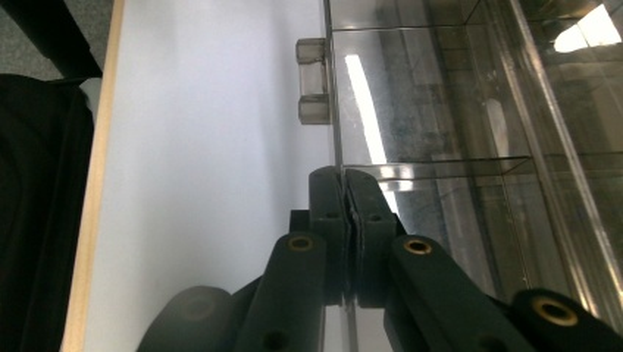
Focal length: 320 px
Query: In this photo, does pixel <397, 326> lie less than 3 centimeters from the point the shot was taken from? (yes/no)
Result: No
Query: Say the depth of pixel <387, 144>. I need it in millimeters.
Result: 196 millimeters
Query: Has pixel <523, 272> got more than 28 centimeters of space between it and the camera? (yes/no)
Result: No
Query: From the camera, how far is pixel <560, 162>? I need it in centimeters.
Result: 18.8 centimeters
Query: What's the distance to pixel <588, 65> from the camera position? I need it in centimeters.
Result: 20.4 centimeters
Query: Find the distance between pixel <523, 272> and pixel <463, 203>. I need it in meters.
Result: 0.047 meters
